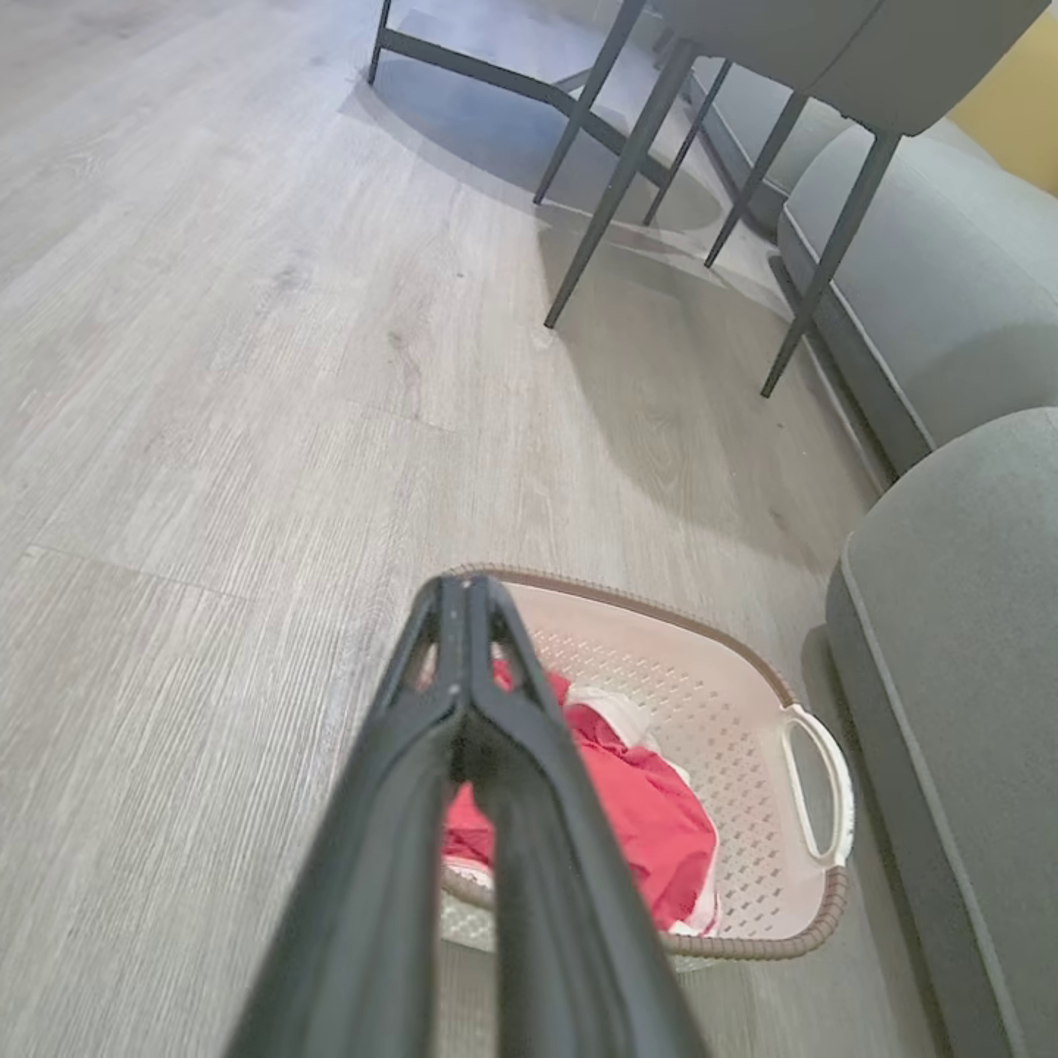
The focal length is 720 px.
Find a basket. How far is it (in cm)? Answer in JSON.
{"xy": [628, 648], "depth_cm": 56.3}
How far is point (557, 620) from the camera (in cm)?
54.8
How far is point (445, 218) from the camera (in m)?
1.256
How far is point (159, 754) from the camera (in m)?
0.498
